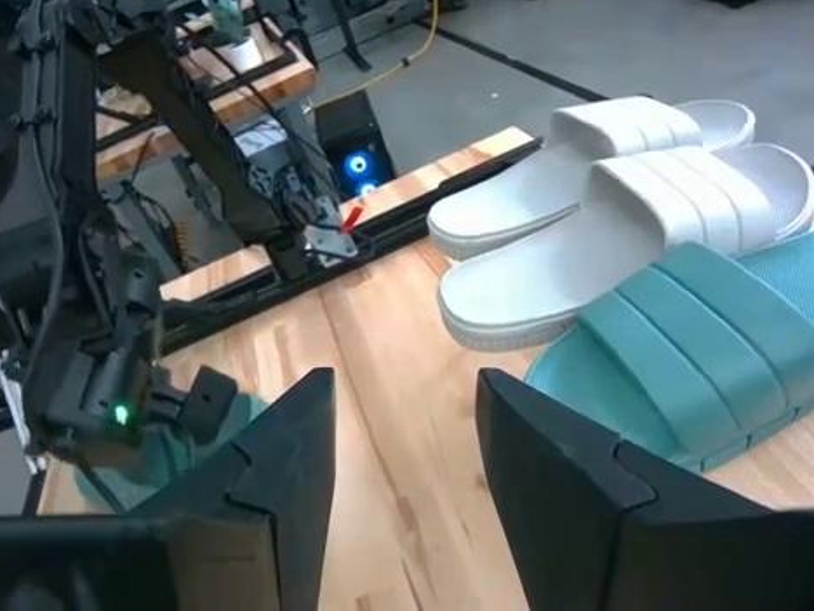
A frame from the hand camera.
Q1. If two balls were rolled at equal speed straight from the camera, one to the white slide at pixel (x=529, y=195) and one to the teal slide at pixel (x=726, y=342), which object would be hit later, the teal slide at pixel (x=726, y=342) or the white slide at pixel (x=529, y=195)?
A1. The white slide.

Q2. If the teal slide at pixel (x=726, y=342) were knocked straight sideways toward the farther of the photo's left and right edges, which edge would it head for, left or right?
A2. Left.

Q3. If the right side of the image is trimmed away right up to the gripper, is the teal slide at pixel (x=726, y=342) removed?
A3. Yes.

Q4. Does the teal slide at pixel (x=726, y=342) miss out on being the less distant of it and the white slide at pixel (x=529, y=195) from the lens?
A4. No.

